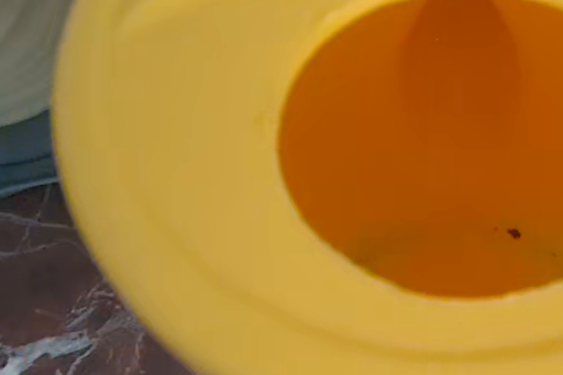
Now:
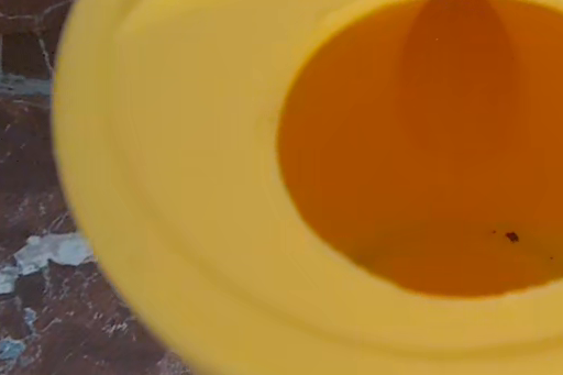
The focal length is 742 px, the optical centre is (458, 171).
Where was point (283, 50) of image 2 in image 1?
moved
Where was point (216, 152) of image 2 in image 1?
moved
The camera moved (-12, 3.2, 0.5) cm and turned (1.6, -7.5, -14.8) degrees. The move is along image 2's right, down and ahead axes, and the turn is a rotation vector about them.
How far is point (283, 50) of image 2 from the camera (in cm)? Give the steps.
Same point in image 1: it moved, so can't triangulate
Depth by eye ≈ 8.3 cm
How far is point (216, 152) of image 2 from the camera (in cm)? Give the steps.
Same point in image 1: it moved, so can't triangulate
Depth by eye ≈ 7.6 cm
